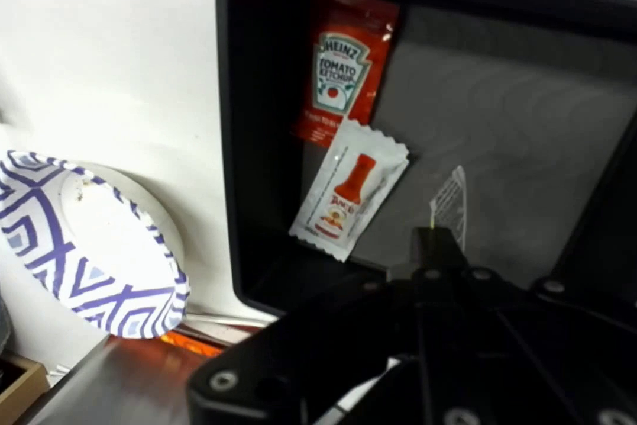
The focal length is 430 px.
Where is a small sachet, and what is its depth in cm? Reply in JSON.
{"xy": [450, 206], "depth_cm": 21.5}
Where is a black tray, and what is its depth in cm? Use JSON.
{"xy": [537, 153], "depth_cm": 19.0}
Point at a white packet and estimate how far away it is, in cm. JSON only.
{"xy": [348, 192], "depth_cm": 21.9}
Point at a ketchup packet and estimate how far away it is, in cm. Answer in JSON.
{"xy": [339, 76], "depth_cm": 19.0}
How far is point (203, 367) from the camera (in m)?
0.09
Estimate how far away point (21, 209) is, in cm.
29.8
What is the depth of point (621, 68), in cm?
16.5
